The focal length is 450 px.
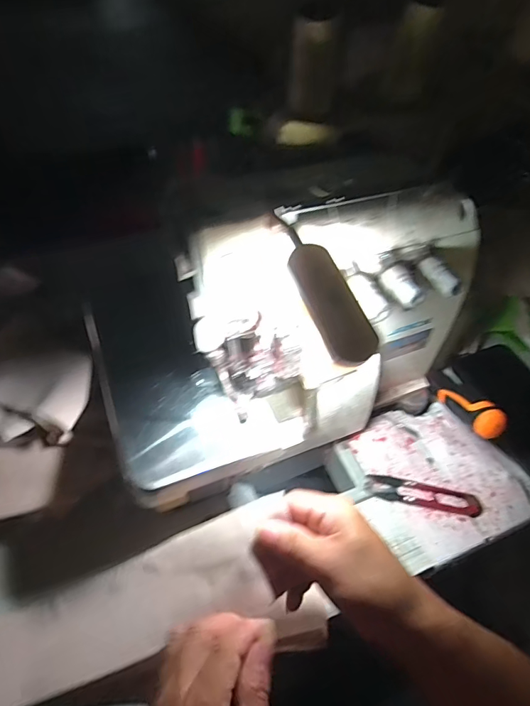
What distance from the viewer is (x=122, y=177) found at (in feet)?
4.561

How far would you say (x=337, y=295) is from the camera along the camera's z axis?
0.841 feet

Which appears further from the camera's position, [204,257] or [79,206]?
[79,206]

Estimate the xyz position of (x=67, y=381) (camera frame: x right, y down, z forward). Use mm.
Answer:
(-161, 23, 367)

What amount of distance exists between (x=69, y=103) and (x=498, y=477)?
142.3 cm

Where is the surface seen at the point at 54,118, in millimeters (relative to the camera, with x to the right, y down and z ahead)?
(-613, -683, 1315)

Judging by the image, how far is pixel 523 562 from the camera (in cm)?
58.2

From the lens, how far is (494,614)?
612 millimetres

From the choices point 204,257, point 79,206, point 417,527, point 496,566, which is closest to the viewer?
point 204,257

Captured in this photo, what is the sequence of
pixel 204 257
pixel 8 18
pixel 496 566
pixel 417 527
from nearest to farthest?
pixel 204 257, pixel 417 527, pixel 496 566, pixel 8 18

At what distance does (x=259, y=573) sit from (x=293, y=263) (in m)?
0.204

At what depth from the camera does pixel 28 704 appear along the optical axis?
0.308m

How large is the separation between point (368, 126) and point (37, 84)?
3.406 feet

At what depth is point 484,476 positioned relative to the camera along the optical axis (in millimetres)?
434

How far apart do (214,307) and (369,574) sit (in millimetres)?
191

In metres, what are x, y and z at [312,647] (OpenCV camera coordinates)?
(0.037, 0.226, 0.347)

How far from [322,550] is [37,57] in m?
1.466

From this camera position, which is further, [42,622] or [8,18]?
[8,18]

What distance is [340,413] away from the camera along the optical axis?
40.8 centimetres

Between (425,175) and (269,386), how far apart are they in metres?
0.506

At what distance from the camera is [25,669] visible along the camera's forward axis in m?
0.319

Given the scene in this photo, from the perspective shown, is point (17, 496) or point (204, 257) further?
point (17, 496)

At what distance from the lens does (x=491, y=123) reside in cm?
56.7
